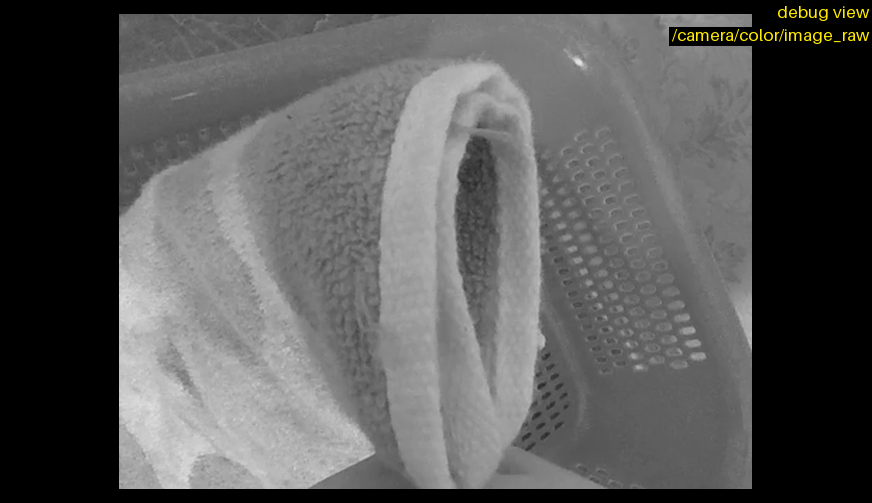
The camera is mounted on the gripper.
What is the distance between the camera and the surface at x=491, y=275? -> 7.9cm
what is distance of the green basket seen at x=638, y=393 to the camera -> 30.1cm
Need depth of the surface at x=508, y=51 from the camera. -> 23.8cm
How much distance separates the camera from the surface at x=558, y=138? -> 28.6cm
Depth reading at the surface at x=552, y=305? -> 32.8cm
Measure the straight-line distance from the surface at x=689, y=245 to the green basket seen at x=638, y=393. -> 9.4cm
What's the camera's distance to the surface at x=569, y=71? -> 25.0cm
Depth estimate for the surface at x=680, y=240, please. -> 25.7cm
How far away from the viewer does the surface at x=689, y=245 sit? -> 25.7cm
